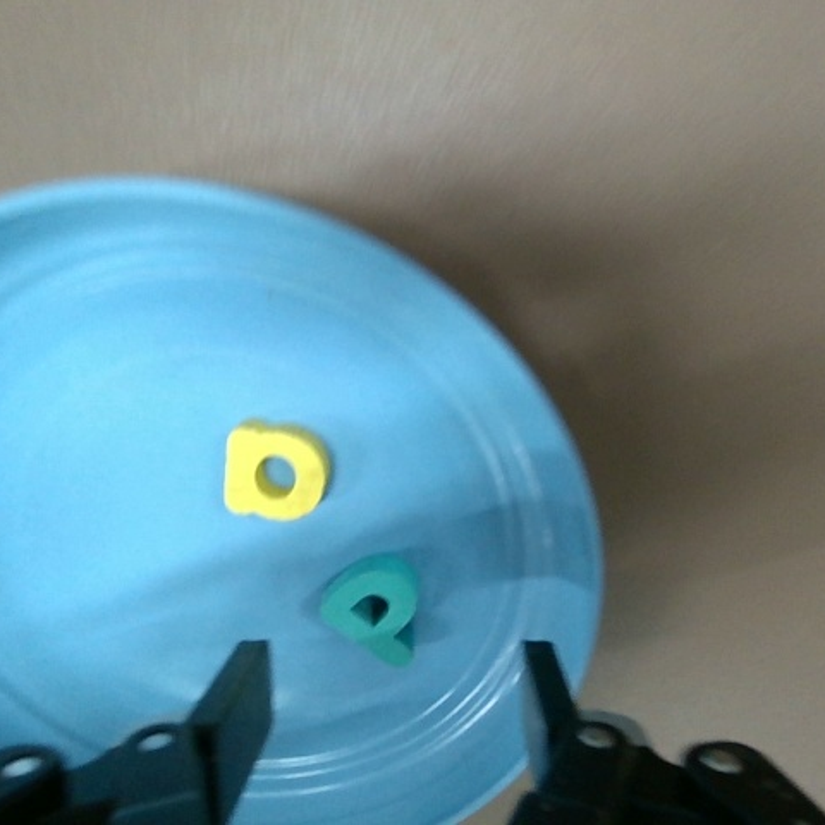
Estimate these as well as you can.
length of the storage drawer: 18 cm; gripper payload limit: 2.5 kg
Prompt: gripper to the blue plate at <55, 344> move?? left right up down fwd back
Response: It's 0.080 m left, 0.080 m up and 0.000 m back.

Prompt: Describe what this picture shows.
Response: A yellow letter-shaped piece and a teal one lie on a round blue plate on a plain brownish surface, with the two black gripper fingers at the bottom edge.

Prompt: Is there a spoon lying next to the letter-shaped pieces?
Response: No, there is no spoon next to them.

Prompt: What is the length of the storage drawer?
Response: 18 cm

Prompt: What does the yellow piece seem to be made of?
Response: It seems to be made of foam.

